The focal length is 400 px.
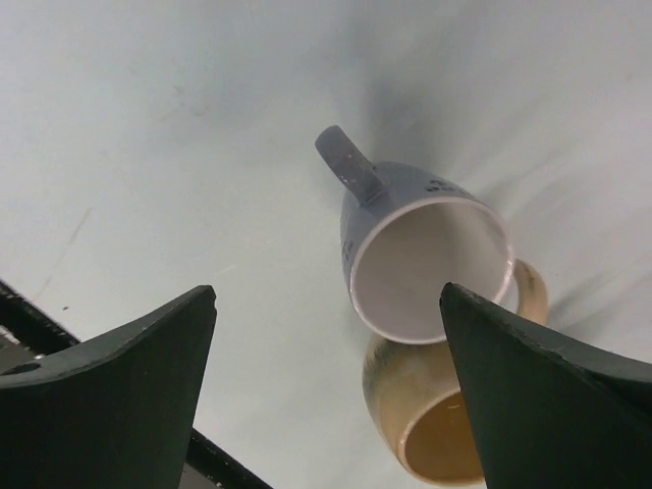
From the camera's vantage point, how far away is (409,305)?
180mm

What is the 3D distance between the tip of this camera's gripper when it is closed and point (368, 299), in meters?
0.023

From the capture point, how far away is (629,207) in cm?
26.1

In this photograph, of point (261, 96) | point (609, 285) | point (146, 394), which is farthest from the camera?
point (609, 285)

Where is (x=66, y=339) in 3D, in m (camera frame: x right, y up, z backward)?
(-0.168, -0.059, -0.251)

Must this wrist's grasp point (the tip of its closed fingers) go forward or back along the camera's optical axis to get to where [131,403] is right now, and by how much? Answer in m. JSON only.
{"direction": "back", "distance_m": 0.062}

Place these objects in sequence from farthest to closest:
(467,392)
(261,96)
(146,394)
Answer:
(261,96)
(467,392)
(146,394)

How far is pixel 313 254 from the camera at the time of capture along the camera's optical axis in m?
0.244

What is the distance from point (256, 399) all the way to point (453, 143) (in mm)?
224

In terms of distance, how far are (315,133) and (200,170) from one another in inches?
2.53

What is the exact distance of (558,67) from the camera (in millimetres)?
214

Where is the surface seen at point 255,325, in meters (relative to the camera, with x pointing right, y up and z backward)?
(-0.050, -0.052, -0.263)

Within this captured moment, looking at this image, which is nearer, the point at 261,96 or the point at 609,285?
the point at 261,96

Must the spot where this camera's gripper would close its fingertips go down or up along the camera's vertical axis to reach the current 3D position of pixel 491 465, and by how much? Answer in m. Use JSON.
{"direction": "down", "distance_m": 0.041}

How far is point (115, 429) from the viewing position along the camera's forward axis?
0.266 ft

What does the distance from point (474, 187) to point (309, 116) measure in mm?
107

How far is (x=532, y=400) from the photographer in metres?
0.083

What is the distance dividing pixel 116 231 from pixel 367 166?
0.150 metres

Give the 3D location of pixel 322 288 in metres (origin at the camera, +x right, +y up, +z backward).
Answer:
(-0.005, -0.027, -0.257)

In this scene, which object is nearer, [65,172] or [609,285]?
[65,172]

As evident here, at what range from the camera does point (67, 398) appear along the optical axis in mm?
67

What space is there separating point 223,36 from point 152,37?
0.106 feet

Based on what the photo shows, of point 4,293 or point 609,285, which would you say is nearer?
point 4,293

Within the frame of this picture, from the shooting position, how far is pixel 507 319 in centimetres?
10.4

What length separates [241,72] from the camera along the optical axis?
19.4cm

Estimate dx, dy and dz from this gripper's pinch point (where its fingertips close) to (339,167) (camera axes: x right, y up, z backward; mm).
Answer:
(5, 48, -6)

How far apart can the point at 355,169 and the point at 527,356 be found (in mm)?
94
